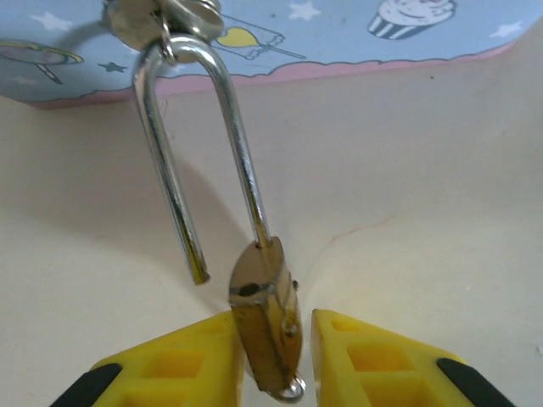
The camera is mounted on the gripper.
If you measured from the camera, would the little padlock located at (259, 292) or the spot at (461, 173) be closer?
the little padlock located at (259, 292)
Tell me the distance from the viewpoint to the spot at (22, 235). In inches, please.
about 5.0in
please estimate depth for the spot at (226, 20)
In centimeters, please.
about 7.5cm
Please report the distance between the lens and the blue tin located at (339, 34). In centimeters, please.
about 8.2cm
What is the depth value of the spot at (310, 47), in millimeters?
about 87mm
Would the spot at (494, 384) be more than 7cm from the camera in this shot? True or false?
true
